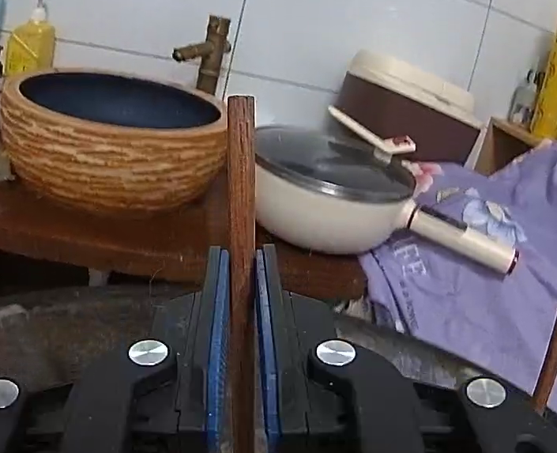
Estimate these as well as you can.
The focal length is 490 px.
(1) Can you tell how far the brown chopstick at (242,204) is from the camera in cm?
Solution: roughly 12.6 cm
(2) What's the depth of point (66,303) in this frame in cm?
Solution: roughly 48.9 cm
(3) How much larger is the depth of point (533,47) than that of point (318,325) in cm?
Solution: roughly 100.5 cm
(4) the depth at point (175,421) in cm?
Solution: roughly 7.4 cm
